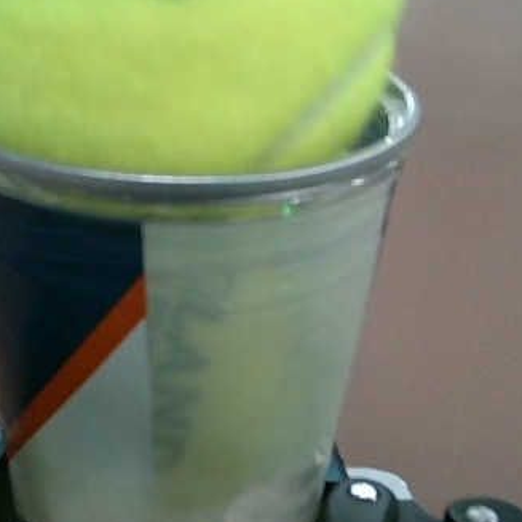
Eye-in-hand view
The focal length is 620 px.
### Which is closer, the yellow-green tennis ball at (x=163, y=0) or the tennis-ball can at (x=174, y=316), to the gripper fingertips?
The closer one is the tennis-ball can.

